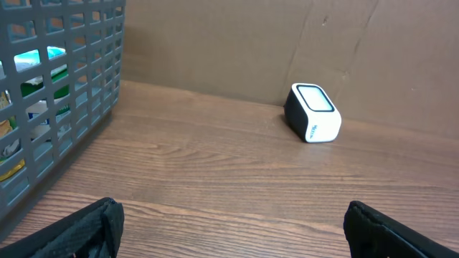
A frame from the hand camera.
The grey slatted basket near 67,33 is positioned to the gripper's left.
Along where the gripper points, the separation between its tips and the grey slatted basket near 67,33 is 18 cm.
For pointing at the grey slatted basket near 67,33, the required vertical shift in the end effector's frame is up.
